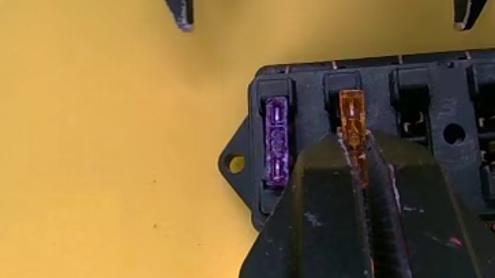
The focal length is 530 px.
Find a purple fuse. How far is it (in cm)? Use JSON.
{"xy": [278, 146], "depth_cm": 11.9}
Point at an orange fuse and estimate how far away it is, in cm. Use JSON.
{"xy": [352, 112], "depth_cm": 11.2}
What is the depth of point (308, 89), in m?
0.124
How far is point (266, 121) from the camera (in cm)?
12.2
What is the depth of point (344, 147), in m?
0.092
